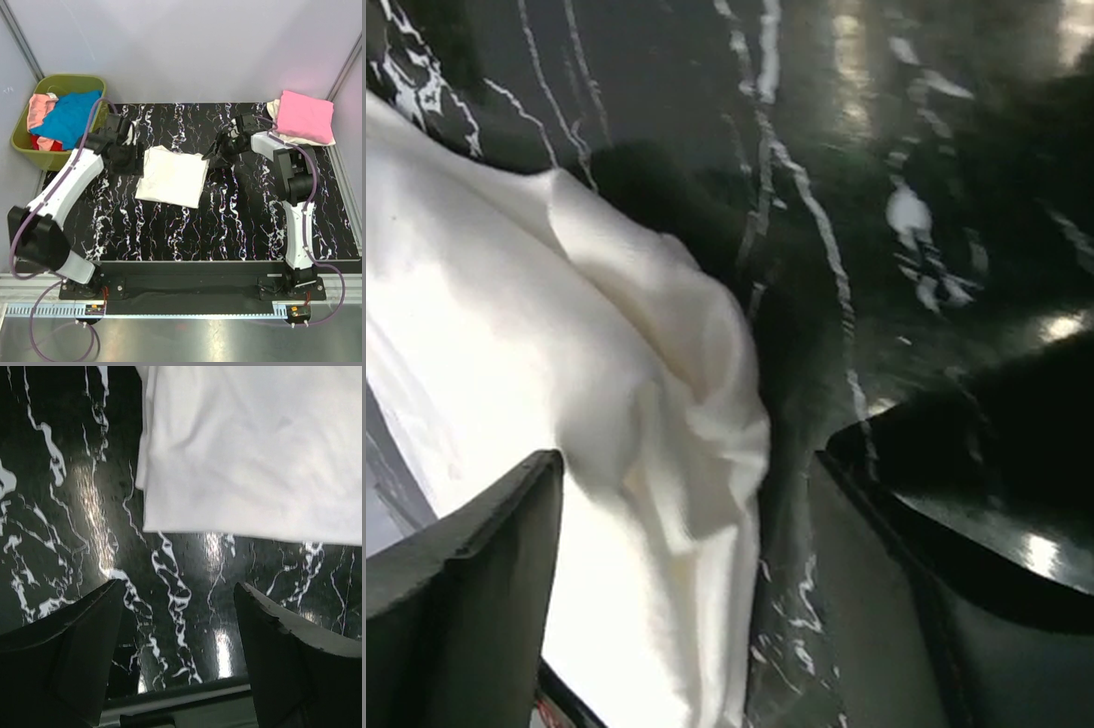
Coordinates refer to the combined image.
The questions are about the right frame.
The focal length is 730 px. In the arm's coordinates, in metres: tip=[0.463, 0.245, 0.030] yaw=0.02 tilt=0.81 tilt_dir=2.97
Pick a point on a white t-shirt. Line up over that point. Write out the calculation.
White t-shirt: at (502, 304)
Where the gripper would land: (685, 464)
Gap right in the picture ~ -0.047 m
Gap up in the picture ~ 0.021 m
Picture right, in the arm's axes = (cos(yaw), sin(yaw)) = (cos(0.02), sin(0.02)) = (1.000, 0.020)
Picture up, in the arm's axes = (-sin(yaw), cos(yaw)) = (-0.020, 1.000)
Move = gap right * picture right + gap up * picture up = -0.047 * (1.000, 0.020) + 0.021 * (-0.020, 1.000) = (-0.047, 0.020) m
Target = tip + move = (0.463, 0.245) + (-0.047, 0.020) = (0.416, 0.265) m
Length of the move = sqrt((-0.047)**2 + 0.020**2) = 0.051 m
Lined up to begin with (within 0.02 m)? 0.051 >= 0.02, so no
